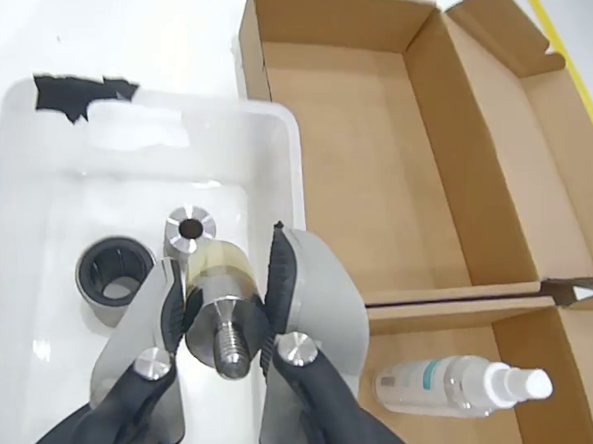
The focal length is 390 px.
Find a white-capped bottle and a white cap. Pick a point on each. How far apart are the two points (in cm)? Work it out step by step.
White-capped bottle: at (469, 386), depth ≈ 23.3 cm
White cap: at (513, 383), depth ≈ 21.1 cm
Offset across the image ≈ 1.5 cm
Depth offset = 23.3 - 21.1 = 2.2 cm
Straight-line distance = √(offset across the image² + depth offset²) = √(1.5² + 2.2²) = 2.7 cm
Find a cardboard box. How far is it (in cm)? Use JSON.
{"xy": [454, 158], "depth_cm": 39.8}
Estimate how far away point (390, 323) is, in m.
0.302
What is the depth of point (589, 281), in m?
0.299
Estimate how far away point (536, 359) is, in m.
0.326
